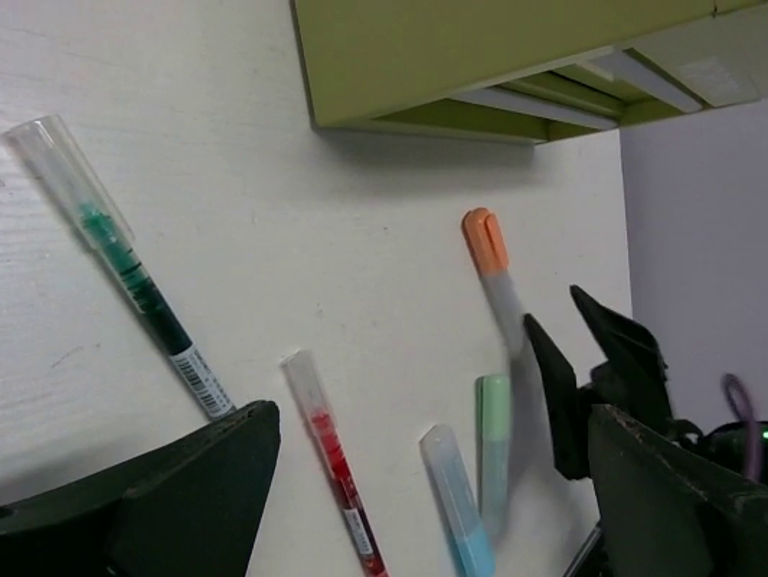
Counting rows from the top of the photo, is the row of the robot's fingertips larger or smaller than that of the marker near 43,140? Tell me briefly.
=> The row number is larger for the robot's fingertips.
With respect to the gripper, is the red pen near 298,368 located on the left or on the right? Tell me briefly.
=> Left, that's it.
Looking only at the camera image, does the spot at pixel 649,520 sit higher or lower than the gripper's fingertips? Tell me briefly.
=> The spot at pixel 649,520 is lower in the camera image.
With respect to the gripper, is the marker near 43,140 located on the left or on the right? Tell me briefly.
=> Left, that's it.
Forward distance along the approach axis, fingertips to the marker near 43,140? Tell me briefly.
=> Approx. 0.071 m.
